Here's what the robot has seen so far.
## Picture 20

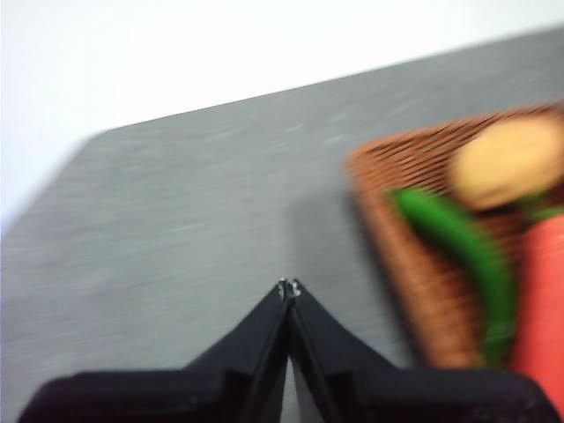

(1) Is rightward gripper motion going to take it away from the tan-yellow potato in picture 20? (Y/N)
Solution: N
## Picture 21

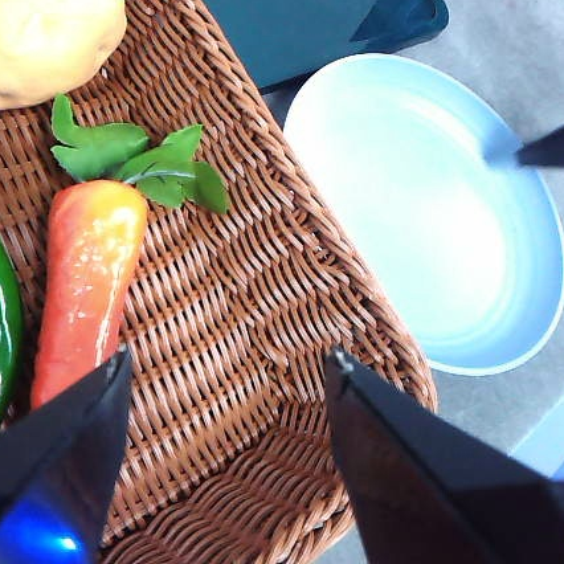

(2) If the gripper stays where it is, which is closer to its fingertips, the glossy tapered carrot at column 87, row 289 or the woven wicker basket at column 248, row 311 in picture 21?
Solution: The glossy tapered carrot
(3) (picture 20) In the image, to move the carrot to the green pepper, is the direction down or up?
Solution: Up
